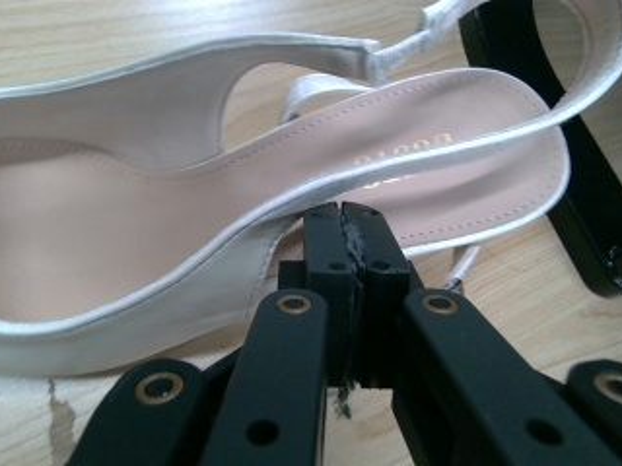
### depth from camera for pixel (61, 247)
Around 139 mm

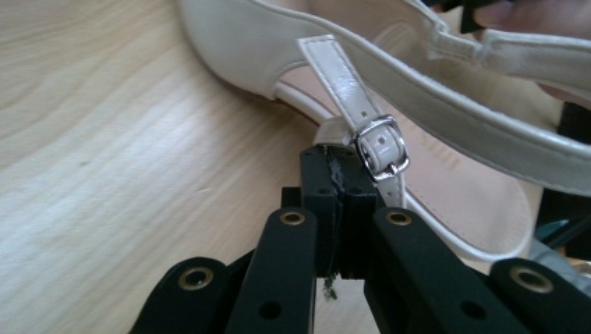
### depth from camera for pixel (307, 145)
Around 159 mm

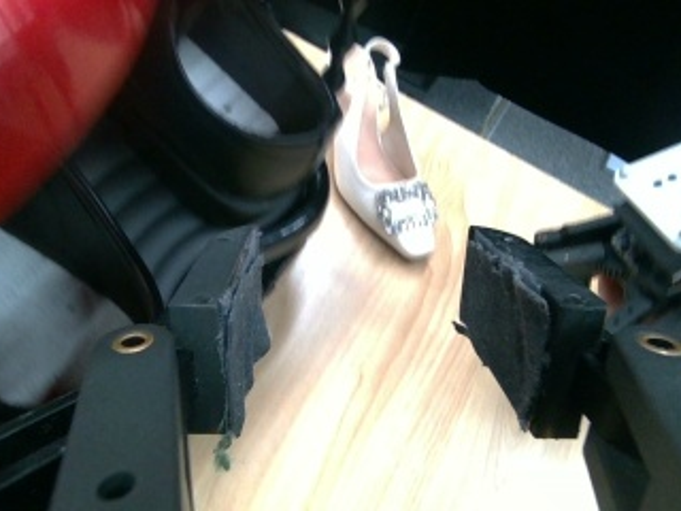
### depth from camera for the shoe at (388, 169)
Around 461 mm

